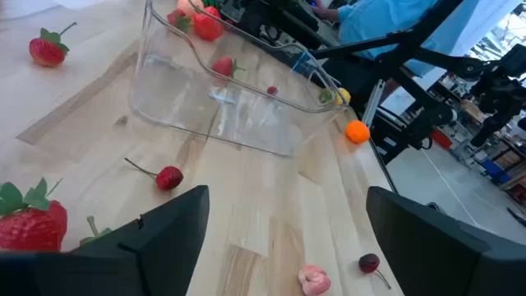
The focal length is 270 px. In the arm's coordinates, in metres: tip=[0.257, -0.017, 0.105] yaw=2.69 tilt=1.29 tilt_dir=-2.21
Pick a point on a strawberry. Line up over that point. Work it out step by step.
Strawberry: pixel (48, 50)
Going straight down, the gripper lands at: (193, 290)
Offset right in the image: about -0.166 m
Offset up in the image: about 0.147 m
Image right, in the arm's axes = (cos(yaw), sin(yaw)) = (cos(2.69), sin(2.69)) = (-0.900, 0.436)
Image up, in the arm's axes = (-sin(yaw), cos(yaw)) = (-0.436, -0.900)
Move = offset right * image right + offset up * image up = -0.166 * (-0.900, 0.436) + 0.147 * (-0.436, -0.900) = (0.085, -0.205) m
Goal = tip + move = (0.257, -0.017) + (0.085, -0.205) = (0.342, -0.222) m
Length of the move = sqrt(0.085^2 + (-0.205)^2) = 0.222 m
Already lined up (within 0.02 m)? 0.222 >= 0.02, so no
